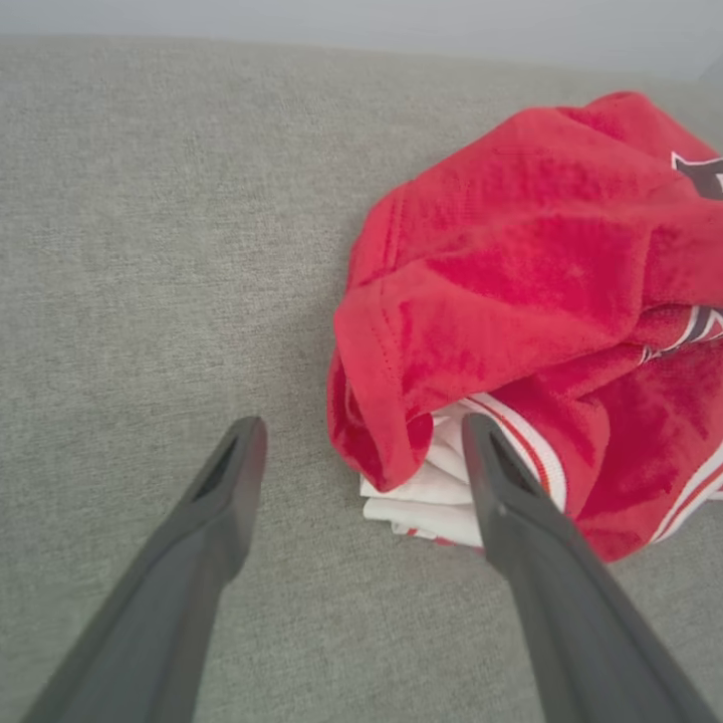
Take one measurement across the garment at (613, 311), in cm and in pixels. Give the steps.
Real size: about 18.0 cm
Edges: (563, 106), (668, 536)
Size in pixels = sqrt((668 - 563)^2 + (536 - 106)^2) = 443 px
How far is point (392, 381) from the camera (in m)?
0.150
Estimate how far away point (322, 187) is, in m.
0.240
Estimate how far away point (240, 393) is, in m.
0.189
